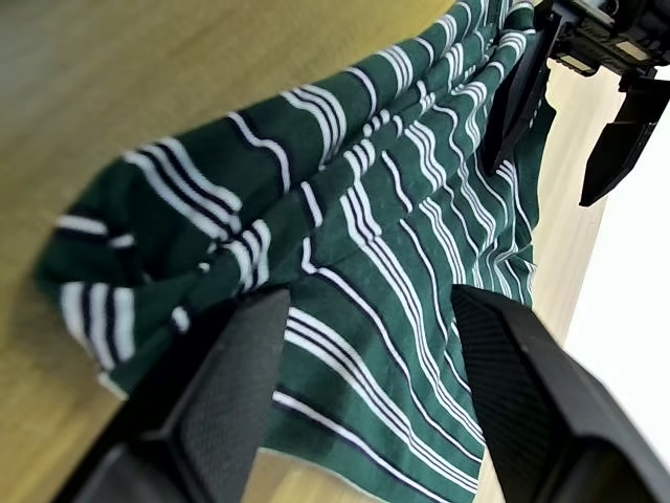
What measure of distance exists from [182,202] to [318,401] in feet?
0.28

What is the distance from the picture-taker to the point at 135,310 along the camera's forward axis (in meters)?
0.08

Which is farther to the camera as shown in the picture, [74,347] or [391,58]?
[391,58]

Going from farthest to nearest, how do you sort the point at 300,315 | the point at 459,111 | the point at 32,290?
the point at 459,111 > the point at 300,315 > the point at 32,290

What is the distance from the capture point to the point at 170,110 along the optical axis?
0.10 metres

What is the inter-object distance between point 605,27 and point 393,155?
0.16 meters

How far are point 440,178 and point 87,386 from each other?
0.16 m

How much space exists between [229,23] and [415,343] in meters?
0.15

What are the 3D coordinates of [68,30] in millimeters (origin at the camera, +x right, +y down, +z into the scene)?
(-70, -61, 79)

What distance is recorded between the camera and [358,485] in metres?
0.14

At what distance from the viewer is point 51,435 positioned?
0.09 metres

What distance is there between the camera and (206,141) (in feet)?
0.31

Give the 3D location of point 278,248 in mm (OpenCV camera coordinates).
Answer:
(-20, -7, 101)

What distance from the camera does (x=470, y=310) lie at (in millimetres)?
85

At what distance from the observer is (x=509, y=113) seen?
7.65 inches

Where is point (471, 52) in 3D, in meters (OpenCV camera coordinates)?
(0.071, -0.120, 0.175)

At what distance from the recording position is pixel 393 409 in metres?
0.15

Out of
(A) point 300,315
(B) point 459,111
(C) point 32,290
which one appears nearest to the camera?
(C) point 32,290

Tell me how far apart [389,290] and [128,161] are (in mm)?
106

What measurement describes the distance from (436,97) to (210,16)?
106 mm

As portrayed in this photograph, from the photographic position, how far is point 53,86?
79 mm

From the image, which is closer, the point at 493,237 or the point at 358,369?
the point at 358,369

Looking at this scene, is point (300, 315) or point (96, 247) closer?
point (96, 247)
